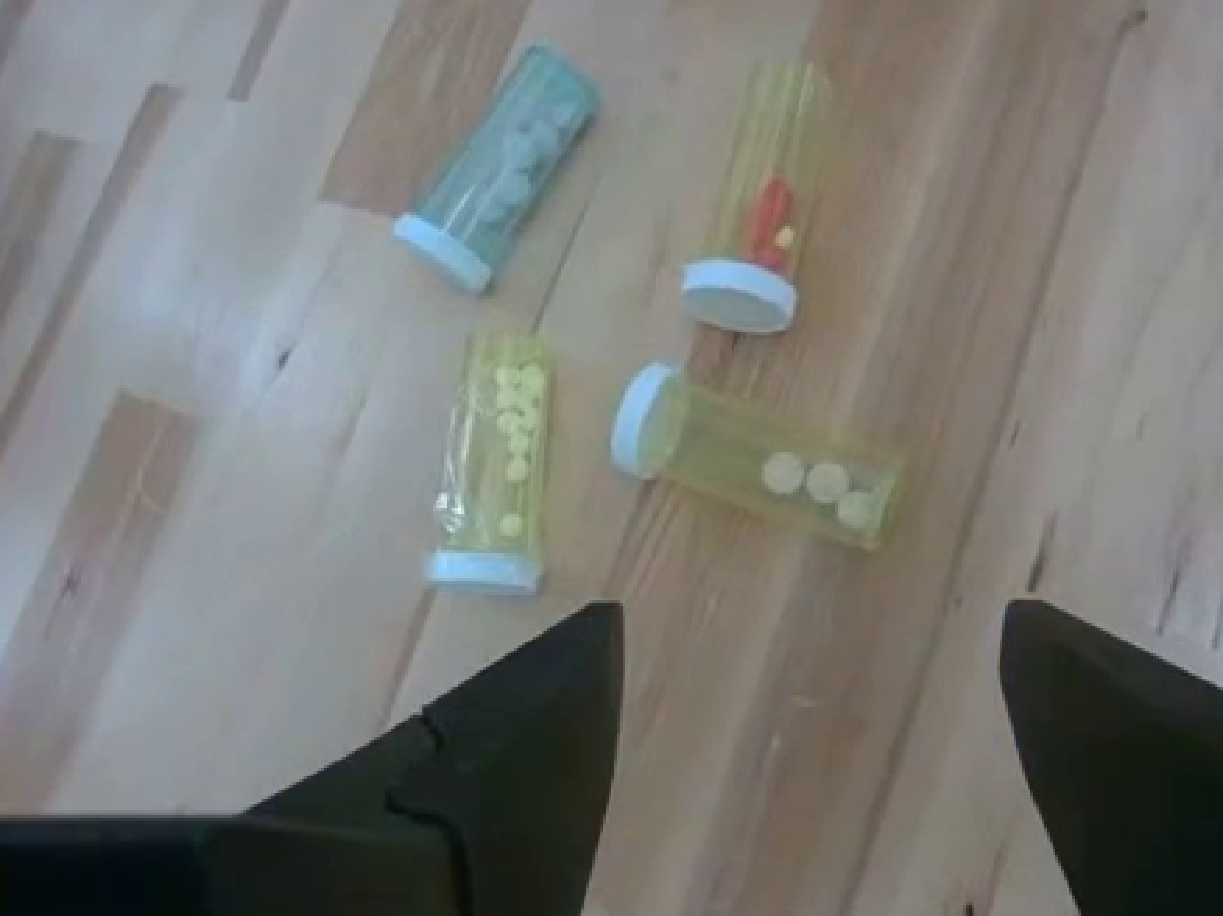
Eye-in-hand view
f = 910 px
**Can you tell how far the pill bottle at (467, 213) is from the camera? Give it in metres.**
0.233

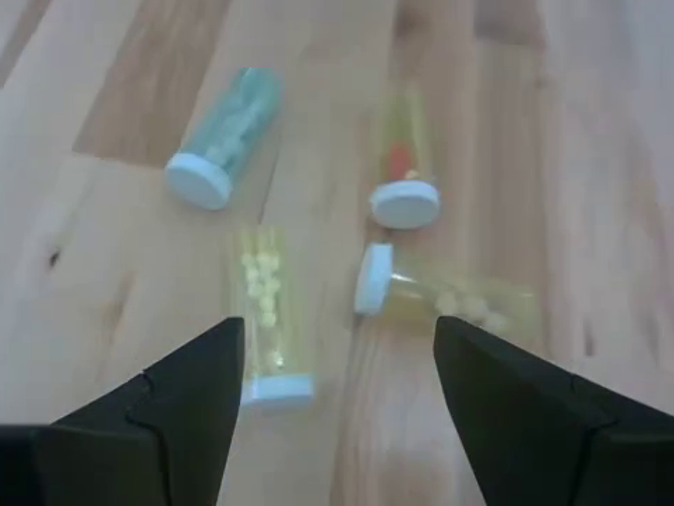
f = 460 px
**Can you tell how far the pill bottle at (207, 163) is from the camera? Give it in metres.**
0.172

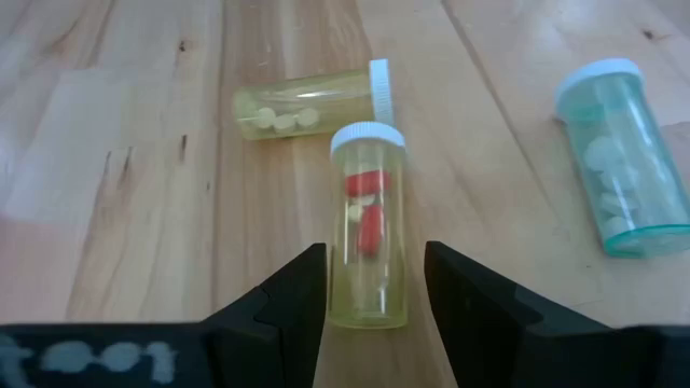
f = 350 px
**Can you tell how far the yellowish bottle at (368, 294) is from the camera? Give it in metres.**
0.102

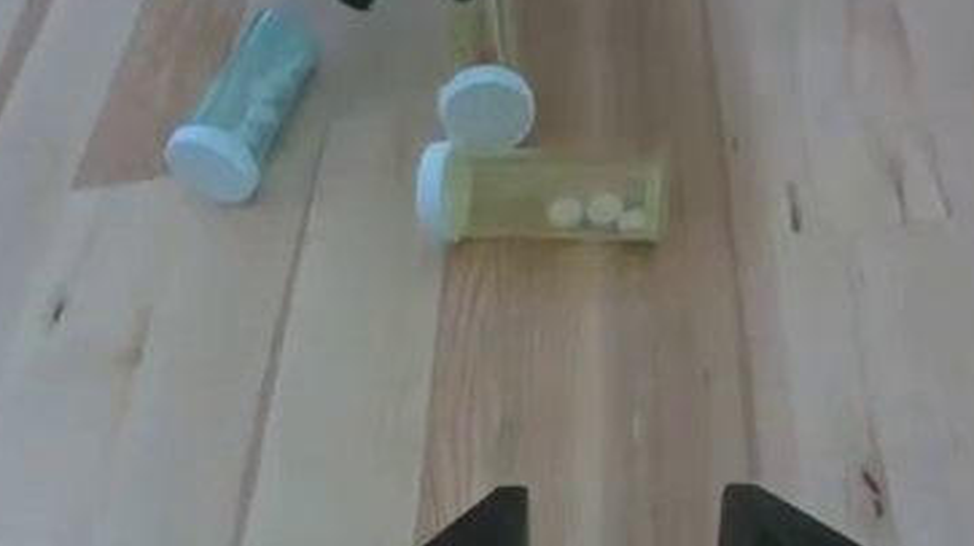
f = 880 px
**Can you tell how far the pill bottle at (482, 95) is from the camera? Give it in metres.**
0.238

